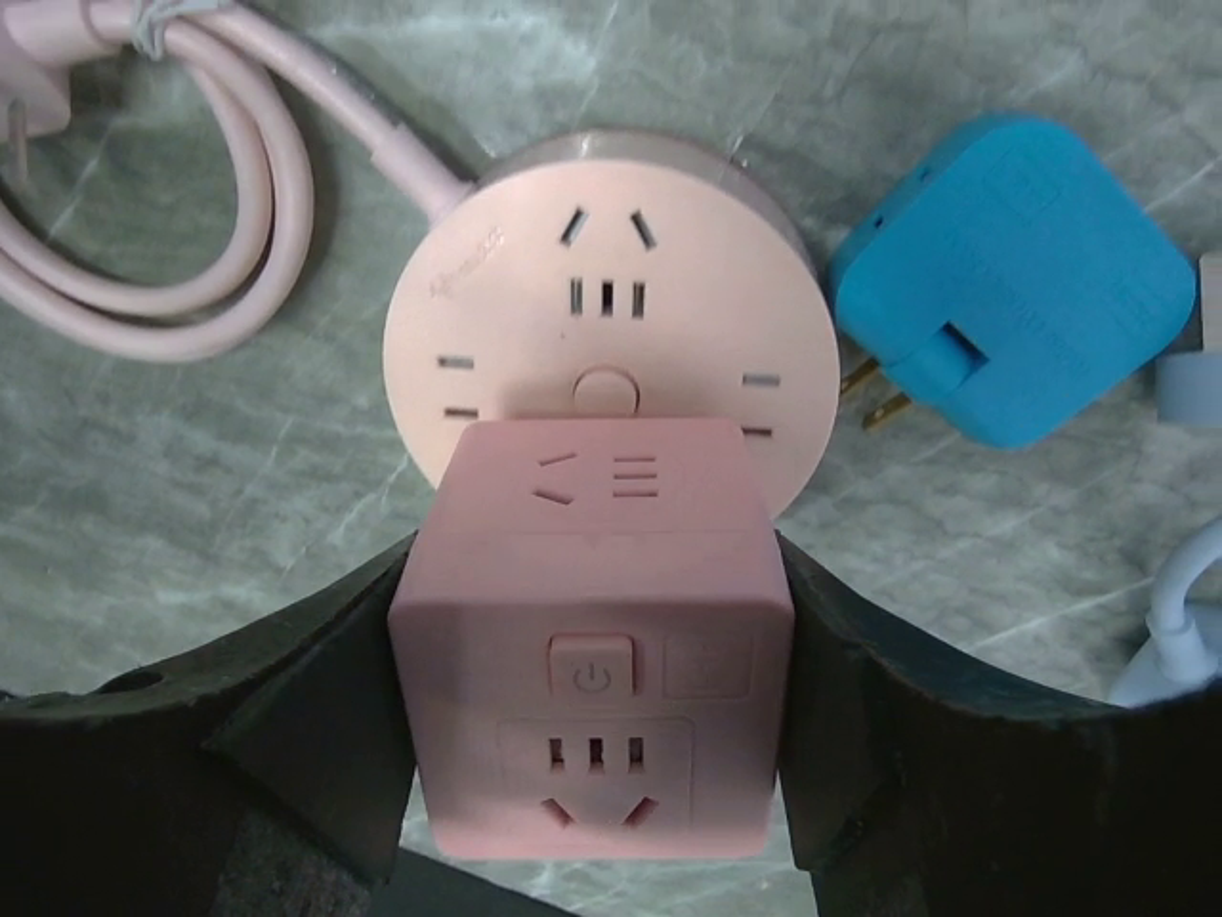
With y measured downward from the top of the image, whose center has the lower y number, the plug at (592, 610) or the round pink socket hub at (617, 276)?
the round pink socket hub

Cropping slivers off the image's lower edge, which object is lost sooner, the round pink socket hub or the plug?
the plug

